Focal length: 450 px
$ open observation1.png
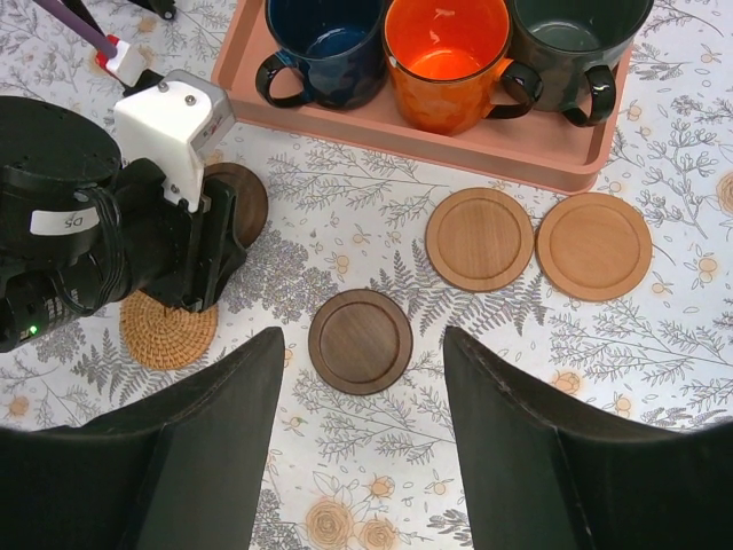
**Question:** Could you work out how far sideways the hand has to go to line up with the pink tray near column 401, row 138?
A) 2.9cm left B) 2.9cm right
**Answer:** B) 2.9cm right

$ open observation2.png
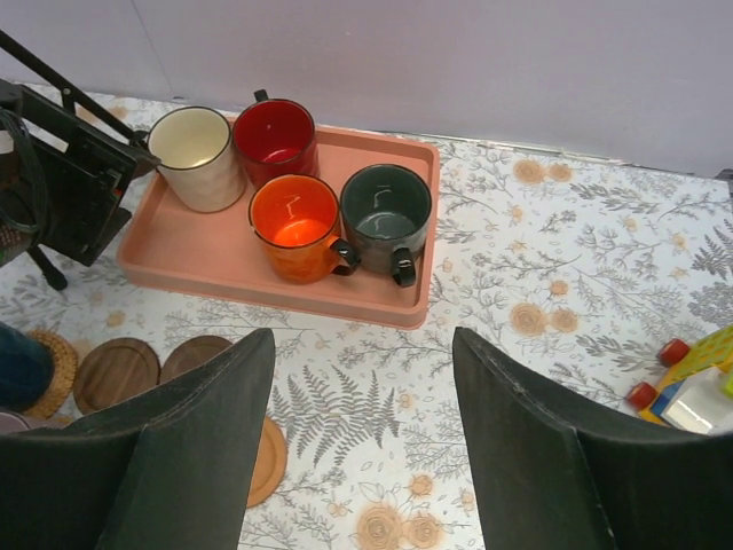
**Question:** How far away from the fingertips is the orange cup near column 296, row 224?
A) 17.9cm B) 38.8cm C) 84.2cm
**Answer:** B) 38.8cm

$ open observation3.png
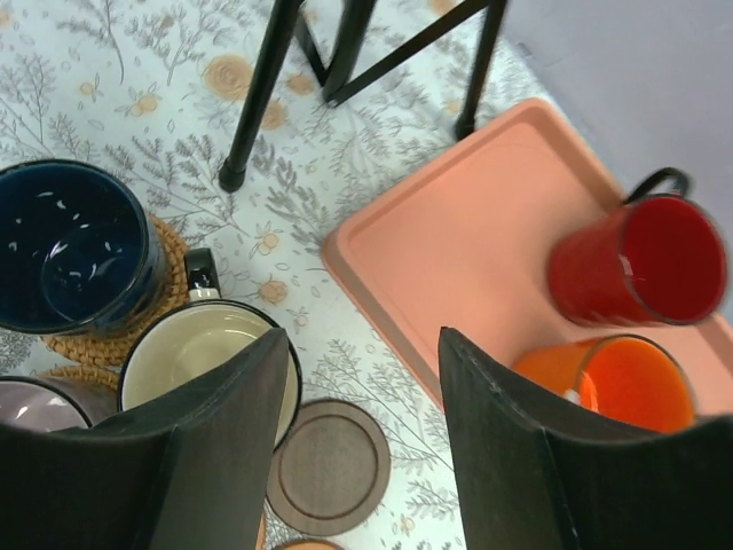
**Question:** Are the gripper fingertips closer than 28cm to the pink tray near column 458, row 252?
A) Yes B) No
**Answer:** A) Yes

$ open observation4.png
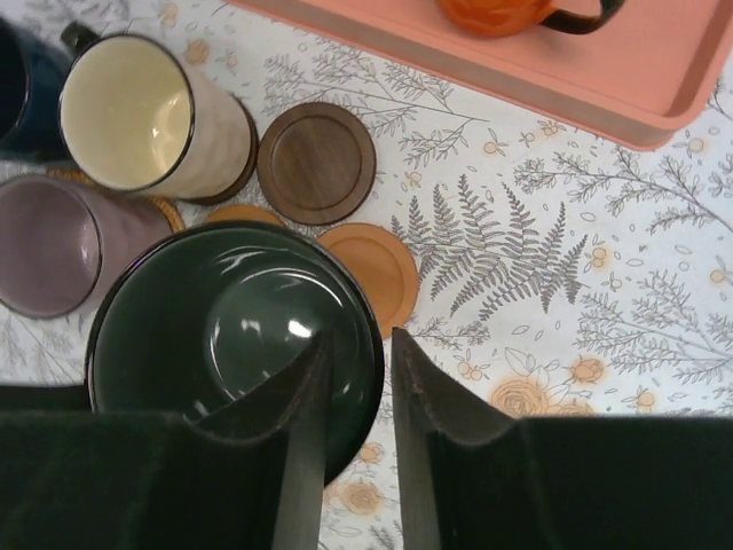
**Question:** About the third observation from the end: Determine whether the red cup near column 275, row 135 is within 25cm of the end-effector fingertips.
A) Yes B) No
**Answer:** B) No

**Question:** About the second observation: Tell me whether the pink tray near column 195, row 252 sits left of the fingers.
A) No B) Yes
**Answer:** B) Yes

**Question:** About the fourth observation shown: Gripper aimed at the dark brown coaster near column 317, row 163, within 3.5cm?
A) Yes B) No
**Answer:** B) No

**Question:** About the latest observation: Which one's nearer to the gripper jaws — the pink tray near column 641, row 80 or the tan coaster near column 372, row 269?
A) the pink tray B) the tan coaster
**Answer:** B) the tan coaster

